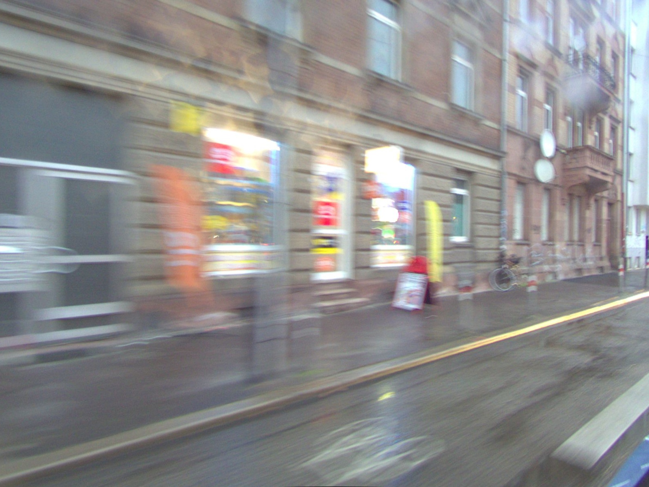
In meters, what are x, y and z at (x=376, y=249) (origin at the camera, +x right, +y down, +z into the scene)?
(1.21, 0.14, 9.27)

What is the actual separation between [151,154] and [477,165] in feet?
28.9

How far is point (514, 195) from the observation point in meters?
12.8

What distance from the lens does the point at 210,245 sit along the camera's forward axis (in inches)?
266

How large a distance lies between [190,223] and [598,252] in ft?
61.7

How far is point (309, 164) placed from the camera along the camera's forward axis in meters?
7.62

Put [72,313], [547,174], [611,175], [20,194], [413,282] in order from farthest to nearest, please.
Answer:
[611,175]
[547,174]
[413,282]
[72,313]
[20,194]

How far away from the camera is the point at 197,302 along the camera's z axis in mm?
6171

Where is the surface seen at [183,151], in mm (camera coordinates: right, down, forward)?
(-2141, -1347, 6193)

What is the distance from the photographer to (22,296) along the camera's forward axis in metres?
5.20

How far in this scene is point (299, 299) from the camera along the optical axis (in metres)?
7.50

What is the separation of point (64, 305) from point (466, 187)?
32.7 ft

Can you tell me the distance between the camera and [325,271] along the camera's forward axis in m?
8.39

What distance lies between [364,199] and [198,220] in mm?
3616

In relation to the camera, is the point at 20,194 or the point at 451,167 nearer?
the point at 20,194

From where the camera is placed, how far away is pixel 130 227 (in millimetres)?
5935

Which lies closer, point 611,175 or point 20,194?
point 20,194

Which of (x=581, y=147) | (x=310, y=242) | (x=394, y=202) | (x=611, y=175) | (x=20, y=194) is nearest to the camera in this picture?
(x=20, y=194)

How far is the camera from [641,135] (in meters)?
21.2

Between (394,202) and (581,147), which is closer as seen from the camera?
(394,202)

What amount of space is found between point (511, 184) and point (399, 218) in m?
4.86

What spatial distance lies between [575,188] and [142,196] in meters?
16.5

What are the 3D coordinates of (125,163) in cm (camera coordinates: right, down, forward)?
(-288, -111, 589)
